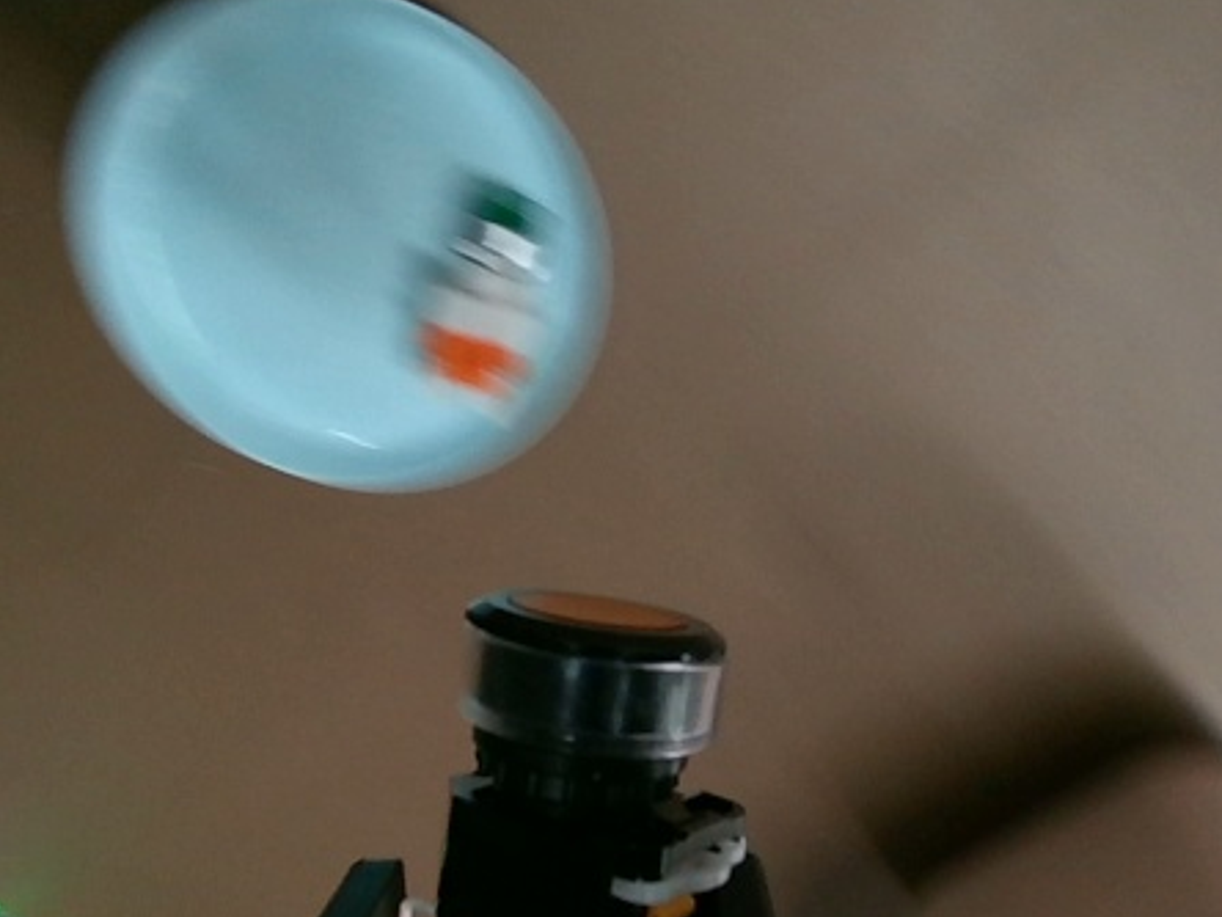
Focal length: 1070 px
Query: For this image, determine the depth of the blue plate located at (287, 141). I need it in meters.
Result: approx. 0.375 meters
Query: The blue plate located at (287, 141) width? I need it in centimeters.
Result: approx. 20.2 centimeters
